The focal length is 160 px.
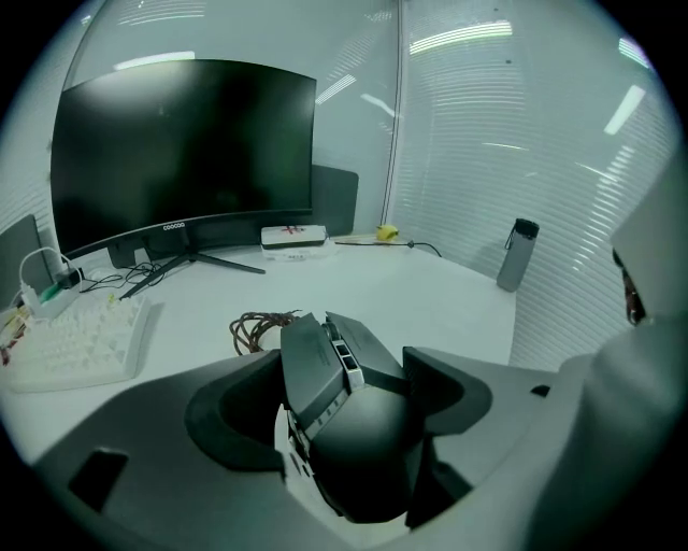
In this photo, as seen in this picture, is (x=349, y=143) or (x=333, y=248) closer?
(x=333, y=248)

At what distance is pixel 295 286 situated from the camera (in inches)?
11.70

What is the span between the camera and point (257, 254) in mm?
403

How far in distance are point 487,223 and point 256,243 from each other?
30.00 inches

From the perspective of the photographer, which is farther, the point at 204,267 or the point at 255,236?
the point at 255,236

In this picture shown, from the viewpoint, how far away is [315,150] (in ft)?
1.554

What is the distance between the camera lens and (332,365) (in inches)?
3.52

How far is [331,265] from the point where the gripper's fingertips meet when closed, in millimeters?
302

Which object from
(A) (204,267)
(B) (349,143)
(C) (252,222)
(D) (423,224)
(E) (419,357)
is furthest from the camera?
(D) (423,224)

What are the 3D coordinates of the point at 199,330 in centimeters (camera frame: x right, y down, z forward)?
(-19.3, 7.8, 16.9)

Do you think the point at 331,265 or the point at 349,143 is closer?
the point at 331,265

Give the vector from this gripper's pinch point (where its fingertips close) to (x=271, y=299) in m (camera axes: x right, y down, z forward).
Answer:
(-0.127, -0.009, 0.145)

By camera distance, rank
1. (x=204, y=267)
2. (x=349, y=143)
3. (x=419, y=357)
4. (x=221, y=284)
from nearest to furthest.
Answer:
(x=419, y=357) < (x=221, y=284) < (x=204, y=267) < (x=349, y=143)

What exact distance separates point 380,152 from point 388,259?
51.4cm

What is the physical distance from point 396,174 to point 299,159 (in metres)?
0.542

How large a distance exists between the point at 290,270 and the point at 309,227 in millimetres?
148

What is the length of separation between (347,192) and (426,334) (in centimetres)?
52.7

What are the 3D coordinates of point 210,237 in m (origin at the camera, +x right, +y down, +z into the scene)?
(-0.350, -0.094, 0.352)

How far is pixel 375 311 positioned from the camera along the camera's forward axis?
0.838 ft

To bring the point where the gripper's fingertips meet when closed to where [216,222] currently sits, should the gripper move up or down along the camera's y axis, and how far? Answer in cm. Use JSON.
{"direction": "up", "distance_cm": 15.8}

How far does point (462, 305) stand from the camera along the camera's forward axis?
290 millimetres

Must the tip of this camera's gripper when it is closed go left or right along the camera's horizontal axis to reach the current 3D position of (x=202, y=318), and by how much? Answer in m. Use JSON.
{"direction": "left", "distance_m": 0.214}

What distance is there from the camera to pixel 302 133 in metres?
0.307

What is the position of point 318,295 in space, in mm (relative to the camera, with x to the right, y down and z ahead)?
(-43, 39, 282)

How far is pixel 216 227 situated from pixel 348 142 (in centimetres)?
54.5

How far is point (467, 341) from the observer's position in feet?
0.660

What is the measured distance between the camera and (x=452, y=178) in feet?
1.652
